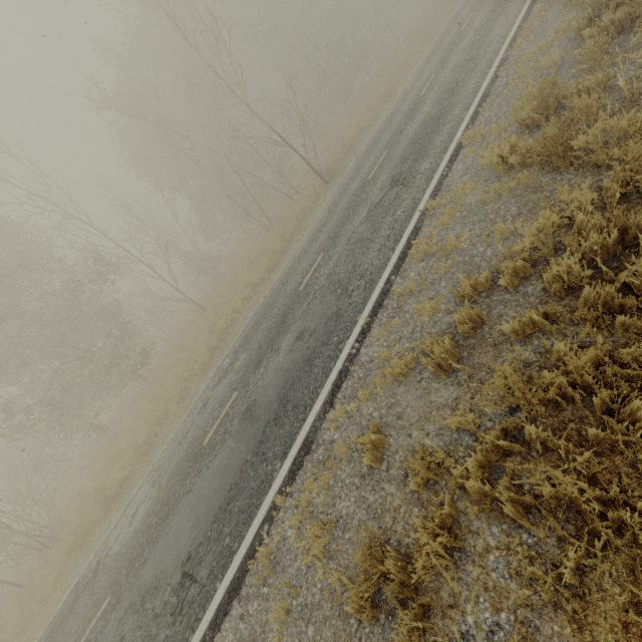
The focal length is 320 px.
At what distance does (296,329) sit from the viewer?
26.9ft

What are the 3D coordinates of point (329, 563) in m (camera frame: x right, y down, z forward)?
(0.10, 2.94, 3.90)

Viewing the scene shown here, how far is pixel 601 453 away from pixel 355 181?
39.3 feet

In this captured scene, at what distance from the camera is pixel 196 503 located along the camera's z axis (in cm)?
668

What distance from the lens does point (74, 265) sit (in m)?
22.1

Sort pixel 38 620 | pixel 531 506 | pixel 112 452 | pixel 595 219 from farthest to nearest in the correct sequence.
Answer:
pixel 112 452, pixel 38 620, pixel 595 219, pixel 531 506

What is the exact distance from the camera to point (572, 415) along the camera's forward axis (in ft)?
9.92

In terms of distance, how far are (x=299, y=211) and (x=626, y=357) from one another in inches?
645

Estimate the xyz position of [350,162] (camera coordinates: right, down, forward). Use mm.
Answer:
(1557, -8366, 16891)

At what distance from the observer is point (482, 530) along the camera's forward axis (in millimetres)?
2963

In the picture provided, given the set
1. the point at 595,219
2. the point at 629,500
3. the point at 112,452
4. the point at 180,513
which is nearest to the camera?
the point at 629,500

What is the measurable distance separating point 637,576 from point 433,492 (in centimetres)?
161

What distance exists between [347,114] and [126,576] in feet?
107

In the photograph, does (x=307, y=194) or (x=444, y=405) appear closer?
(x=444, y=405)

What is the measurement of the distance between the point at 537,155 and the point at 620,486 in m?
4.90

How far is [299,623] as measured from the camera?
372 cm

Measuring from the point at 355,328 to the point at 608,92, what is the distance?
17.5 feet

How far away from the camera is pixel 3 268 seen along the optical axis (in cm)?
1620

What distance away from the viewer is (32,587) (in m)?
11.4

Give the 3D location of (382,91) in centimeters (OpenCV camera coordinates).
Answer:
(380, -1410, 1975)

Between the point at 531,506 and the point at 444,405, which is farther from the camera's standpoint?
the point at 444,405

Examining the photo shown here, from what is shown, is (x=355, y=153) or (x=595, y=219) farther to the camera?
(x=355, y=153)

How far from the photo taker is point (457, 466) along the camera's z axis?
320 centimetres
